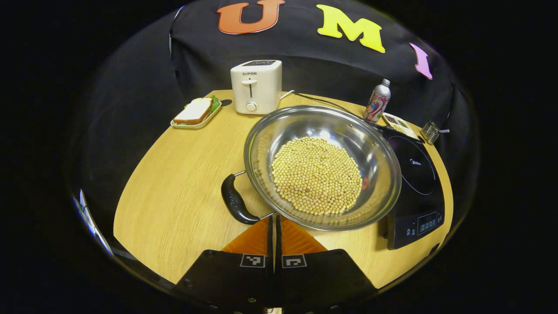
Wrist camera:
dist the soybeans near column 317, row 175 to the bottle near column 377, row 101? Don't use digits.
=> fourteen inches
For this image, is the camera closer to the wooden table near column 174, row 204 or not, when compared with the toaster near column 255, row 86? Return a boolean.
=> true
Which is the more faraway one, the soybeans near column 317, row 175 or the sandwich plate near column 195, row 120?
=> the sandwich plate
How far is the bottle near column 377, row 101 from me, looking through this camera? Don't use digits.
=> thirteen inches
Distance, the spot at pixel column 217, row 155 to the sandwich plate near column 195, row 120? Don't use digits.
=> six inches
